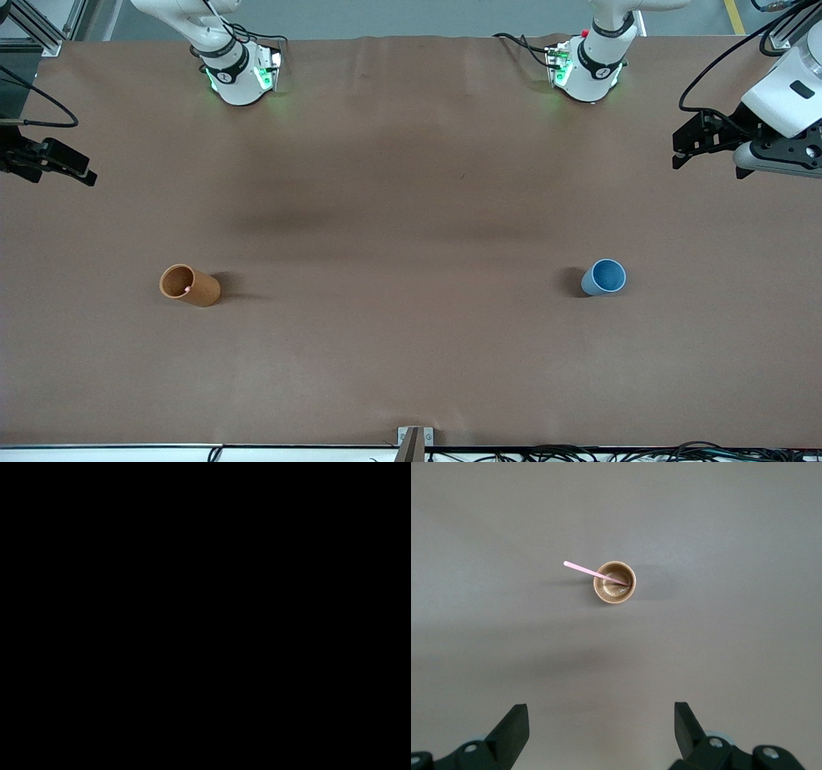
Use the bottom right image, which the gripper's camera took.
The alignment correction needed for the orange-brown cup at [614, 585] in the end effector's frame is 6 millimetres right and 84 millimetres up.
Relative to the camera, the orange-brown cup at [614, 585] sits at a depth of 569 millimetres.
